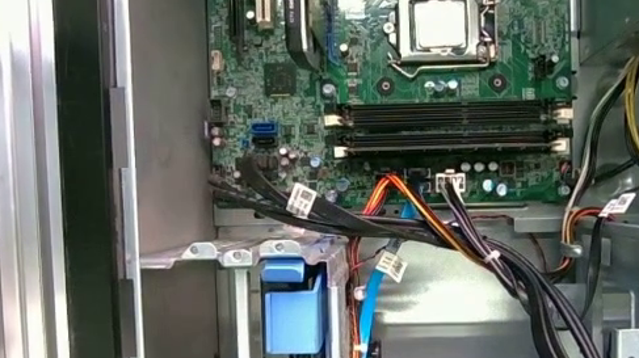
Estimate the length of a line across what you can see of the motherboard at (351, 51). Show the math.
Physical span: about 24.4 cm
Edge pixels: (210, 51), (570, 51)
Span in the image = 570 - 210 = 360 px
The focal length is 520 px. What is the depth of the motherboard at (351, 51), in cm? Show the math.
Depth = focal length * physical span / span in the image = 520 * 24.4 / 360 = 35.2 cm
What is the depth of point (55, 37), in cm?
19.7
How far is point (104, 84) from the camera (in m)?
0.199
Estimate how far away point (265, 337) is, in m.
0.216
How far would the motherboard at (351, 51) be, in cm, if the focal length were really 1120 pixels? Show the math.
Depth = focal length * physical span / span in the image = 1120 * 24.4 / 360 = 75.9 cm
